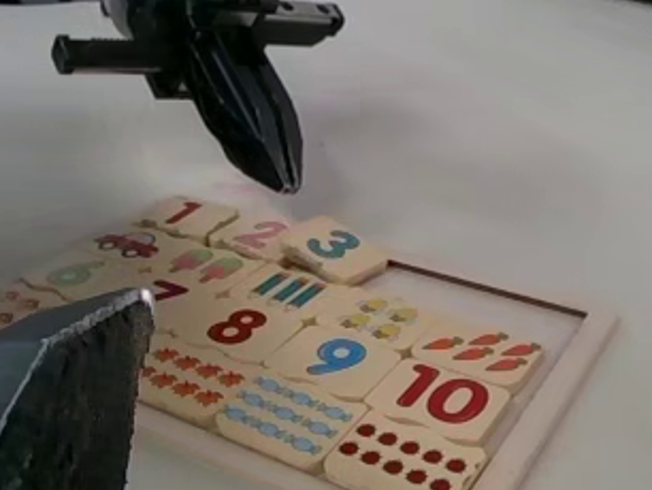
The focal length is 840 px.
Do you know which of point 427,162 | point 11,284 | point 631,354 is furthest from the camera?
point 427,162

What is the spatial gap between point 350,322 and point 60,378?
199 millimetres

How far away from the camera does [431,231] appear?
34.0cm

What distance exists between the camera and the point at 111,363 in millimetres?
89

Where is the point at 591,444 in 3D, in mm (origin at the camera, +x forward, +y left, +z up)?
(220, -71, -54)

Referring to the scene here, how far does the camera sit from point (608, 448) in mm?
219

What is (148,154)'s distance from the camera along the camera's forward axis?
1.408 feet

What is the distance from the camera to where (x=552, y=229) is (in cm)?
33.8

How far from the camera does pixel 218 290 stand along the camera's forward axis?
29.2 cm

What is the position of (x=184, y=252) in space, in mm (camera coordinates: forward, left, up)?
(318, 53, -3)

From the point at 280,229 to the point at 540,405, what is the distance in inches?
5.36

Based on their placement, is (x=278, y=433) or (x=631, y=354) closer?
(x=278, y=433)

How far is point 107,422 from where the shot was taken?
0.087 m

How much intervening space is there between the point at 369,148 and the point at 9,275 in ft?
0.610

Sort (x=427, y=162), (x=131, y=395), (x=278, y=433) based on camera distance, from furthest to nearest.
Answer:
(x=427, y=162) > (x=278, y=433) > (x=131, y=395)

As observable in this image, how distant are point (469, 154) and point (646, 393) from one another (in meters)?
0.197

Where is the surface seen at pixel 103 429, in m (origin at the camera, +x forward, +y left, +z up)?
(0.086, 0.023, -0.019)

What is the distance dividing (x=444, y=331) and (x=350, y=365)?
1.35 inches

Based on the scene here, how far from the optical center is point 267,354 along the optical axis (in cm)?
25.6

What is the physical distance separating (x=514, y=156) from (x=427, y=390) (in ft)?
0.665

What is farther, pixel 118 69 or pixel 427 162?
pixel 427 162

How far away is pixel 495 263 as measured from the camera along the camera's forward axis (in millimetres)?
314

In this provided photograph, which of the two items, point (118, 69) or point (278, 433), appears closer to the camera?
point (278, 433)
